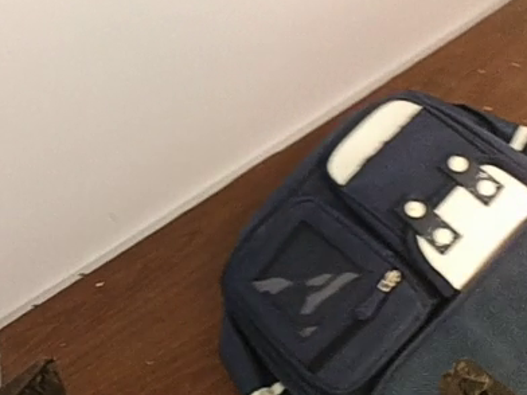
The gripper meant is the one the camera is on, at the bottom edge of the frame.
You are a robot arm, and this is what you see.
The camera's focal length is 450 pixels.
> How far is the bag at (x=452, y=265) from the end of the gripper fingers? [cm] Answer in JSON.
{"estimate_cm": 28.5}
